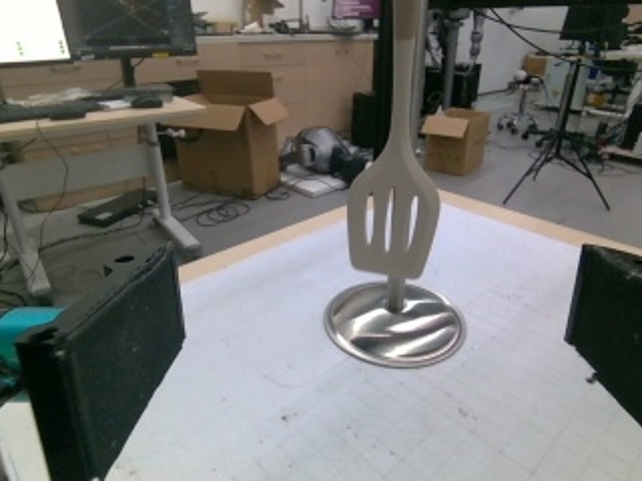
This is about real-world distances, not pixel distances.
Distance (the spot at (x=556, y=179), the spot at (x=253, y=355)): 301.2 centimeters
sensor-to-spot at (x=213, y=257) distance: 62.7 centimeters
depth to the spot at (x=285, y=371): 39.8 centimeters
